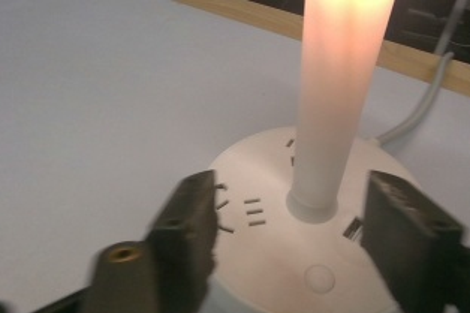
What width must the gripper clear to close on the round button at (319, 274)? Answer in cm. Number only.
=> 1.2
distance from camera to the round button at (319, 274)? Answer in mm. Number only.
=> 134
